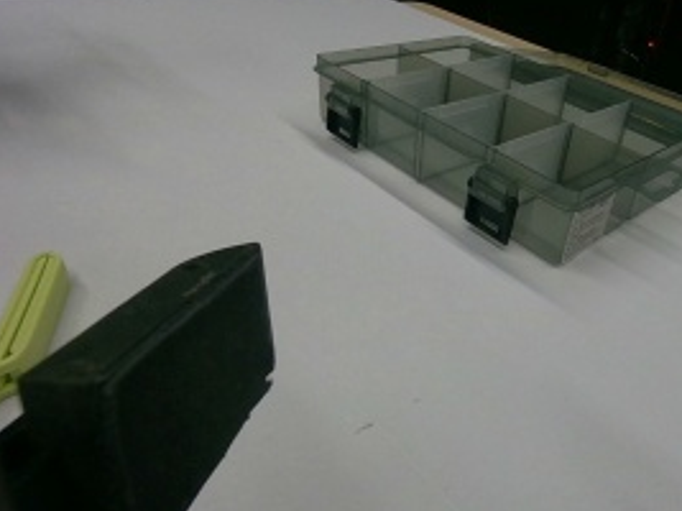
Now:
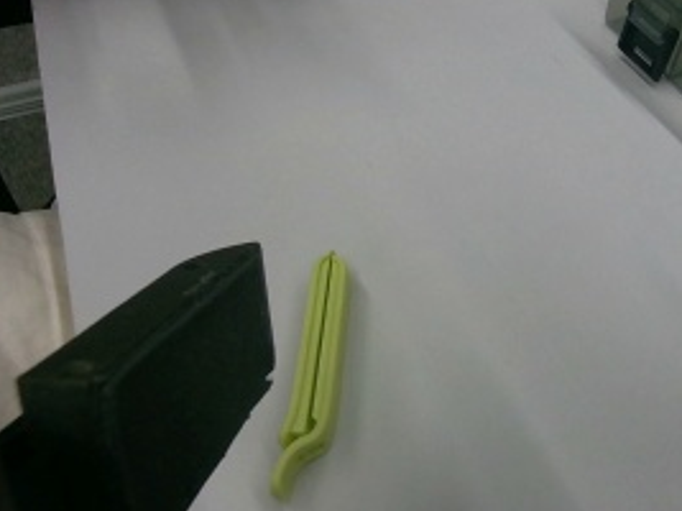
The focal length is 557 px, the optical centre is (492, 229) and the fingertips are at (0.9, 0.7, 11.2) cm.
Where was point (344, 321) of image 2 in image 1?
[54, 299]
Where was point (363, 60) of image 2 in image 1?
[107, 146]
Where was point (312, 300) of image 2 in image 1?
[25, 282]
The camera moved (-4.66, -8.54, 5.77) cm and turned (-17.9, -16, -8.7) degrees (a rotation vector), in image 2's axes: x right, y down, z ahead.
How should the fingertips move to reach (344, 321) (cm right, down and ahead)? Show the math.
In image 1: (54, 299)
Lens distortion: small
Without the rotation = (54, 299) rotated by (17.9, 16, 8.7) degrees = (266, 77)
Parallax in y = 77 − 321 = -244 px
Pixels from centre = 77 − 229 = -152 px
Depth = (focal length × move down − pixels from centre × move ahead) ÷ parallax = (557 × (-8.54) − (-152) × 5.77) ÷ (-244) = (-4756.78 − (-877.04)) ÷ (-244) = -3879.74 ÷ (-244) = 15.9 cm
Right of the camera = (x − centre x) × depth ÷ focal length = (344 − 492) × 15.9 ÷ 557 = -4.2 cm
Down from the camera = (y − centre y) × depth ÷ focal length = (321 − 229) × 15.9 ÷ 557 = 2.6 cm
Offset = (right, down, depth) − fingertips = (-4.2, 2.6, 15.9) − (0.9, 0.7, 11.2) = (-5.1, 1.9, 4.7) cm
Between the fingers? no
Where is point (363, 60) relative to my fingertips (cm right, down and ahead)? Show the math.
In image 1: (107, 146)
Lens distortion: small
Without the rotation = (107, 146) rotated by (17.9, 16, 8.7) degrees = (305, -68)
Parallax in y = -68 − 60 = -128 px
Pixels from centre = -68 − 229 = -297 px
Depth = (focal length × move down − pixels from centre × move ahead) ÷ parallax = (557 × (-8.54) − (-297) × 5.77) ÷ (-128) = (-4756.78 − (-1713.69)) ÷ (-128) = -3043.09 ÷ (-128) = 23.8 cm
Right of the camera = (x − centre x) × depth ÷ focal length = (363 − 492) × 23.8 ÷ 557 = -5.5 cm
Down from the camera = (y − centre y) × depth ÷ focal length = (60 − 229) × 23.8 ÷ 557 = -7.2 cm
Offset = (right, down, depth) − fingertips = (-5.5, -7.2, 23.8) − (0.9, 0.7, 11.2) = (-6.4, -7.9, 12.6) cm
Between the fingers? no
